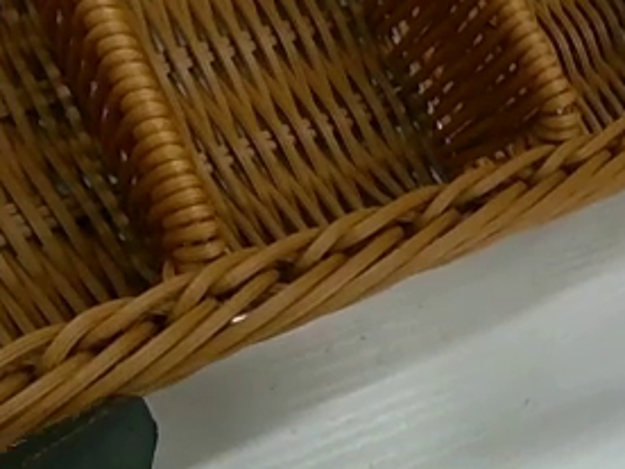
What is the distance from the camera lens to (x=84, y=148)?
22.0 cm

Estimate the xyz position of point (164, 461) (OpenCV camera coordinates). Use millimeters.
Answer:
(-34, 53, 207)

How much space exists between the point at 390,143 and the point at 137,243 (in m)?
0.073

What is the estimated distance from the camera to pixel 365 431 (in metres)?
0.223

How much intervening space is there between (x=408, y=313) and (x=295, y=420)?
4.3cm

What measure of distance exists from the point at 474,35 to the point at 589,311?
9.3 centimetres

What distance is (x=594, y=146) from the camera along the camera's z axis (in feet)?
0.639

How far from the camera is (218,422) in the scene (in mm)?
214

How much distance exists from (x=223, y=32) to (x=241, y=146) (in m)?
0.033

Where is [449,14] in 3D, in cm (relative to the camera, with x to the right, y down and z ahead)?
(3.4, -5.4, 22.0)

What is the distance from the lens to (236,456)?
0.212 meters

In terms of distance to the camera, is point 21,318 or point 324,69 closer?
point 21,318

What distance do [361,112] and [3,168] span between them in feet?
0.295

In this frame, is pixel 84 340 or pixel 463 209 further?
pixel 463 209

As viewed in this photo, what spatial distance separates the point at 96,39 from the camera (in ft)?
0.572

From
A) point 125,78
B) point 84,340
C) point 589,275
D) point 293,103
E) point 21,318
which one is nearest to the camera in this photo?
point 84,340

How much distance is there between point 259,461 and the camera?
0.700 ft

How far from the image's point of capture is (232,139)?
23.0 centimetres

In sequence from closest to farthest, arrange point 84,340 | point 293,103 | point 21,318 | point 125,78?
point 84,340 < point 125,78 < point 21,318 < point 293,103

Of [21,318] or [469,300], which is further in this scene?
[469,300]

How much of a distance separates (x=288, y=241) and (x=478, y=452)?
0.319 ft

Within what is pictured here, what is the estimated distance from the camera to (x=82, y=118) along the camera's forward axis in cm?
21.8

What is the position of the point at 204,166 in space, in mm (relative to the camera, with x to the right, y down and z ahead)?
(-26, -16, 226)
